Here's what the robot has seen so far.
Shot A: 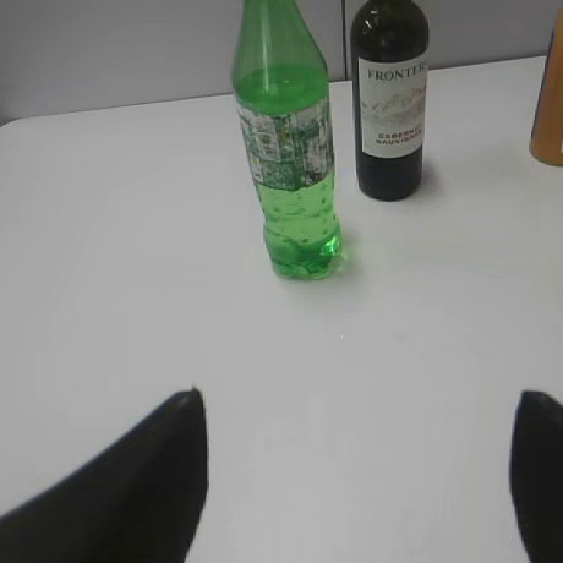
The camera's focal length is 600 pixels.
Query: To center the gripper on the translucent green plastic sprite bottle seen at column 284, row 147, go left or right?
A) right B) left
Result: B) left
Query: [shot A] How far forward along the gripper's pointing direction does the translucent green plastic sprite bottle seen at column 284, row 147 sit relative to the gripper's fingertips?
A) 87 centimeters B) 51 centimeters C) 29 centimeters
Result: C) 29 centimeters
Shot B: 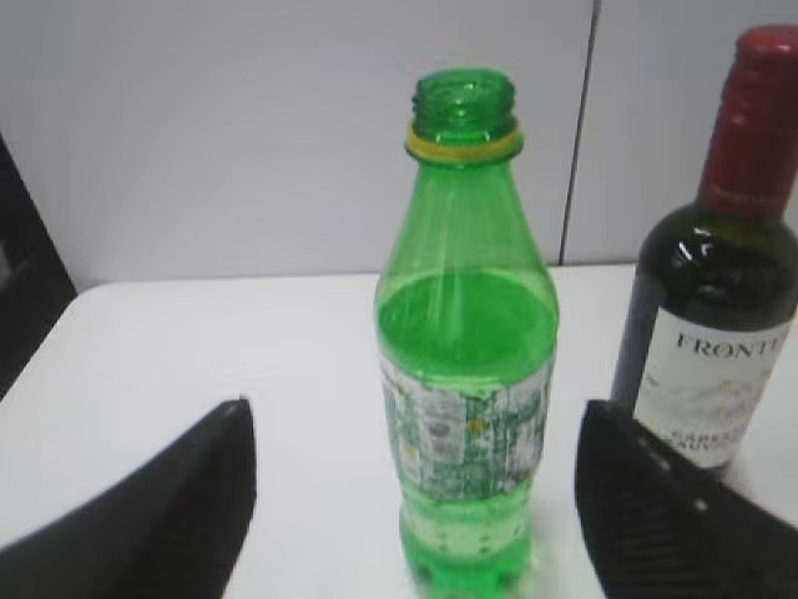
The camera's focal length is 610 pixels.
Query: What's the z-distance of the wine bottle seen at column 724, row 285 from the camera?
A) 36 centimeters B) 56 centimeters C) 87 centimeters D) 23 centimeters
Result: D) 23 centimeters
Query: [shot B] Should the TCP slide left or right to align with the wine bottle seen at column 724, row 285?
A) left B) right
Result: B) right
